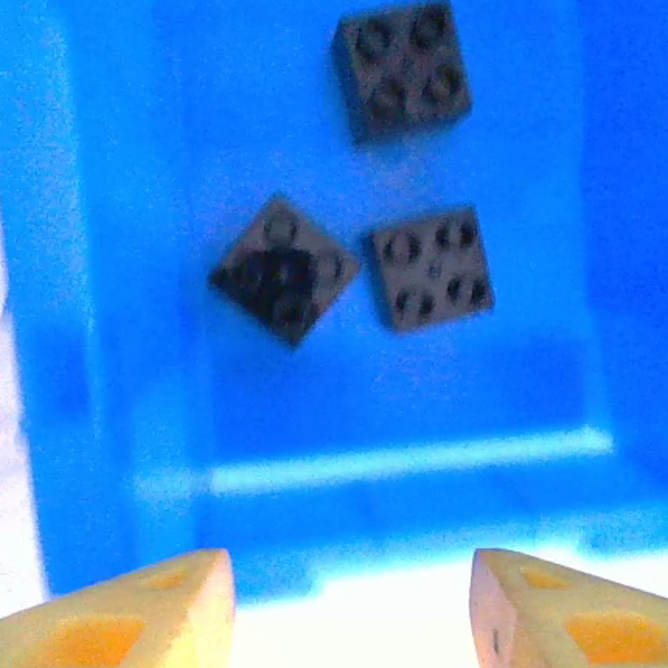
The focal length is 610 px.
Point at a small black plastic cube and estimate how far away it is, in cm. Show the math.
Location: (398, 58)
Edge pixels: (387, 9), (414, 129)
Span in the image = sqrt((414 - 387)^2 + (129 - 9)^2) = 123 px
Real span: about 3.3 cm
Distance from the camera = focal length * real span / span in the image = 610 * 3.3 / 123 = 16.4 cm
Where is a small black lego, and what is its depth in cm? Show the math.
Location: (429, 255)
Edge pixels: (421, 215), (445, 320)
Span in the image = sqrt((445 - 421)^2 + (320 - 215)^2) = 108 px
Real span: about 3.2 cm
Distance from the camera = focal length * real span / span in the image = 610 * 3.2 / 108 = 18.1 cm
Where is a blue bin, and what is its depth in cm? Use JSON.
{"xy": [651, 156], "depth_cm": 16.7}
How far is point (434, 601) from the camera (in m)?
0.21
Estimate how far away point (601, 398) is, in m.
0.20
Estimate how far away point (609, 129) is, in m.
0.18
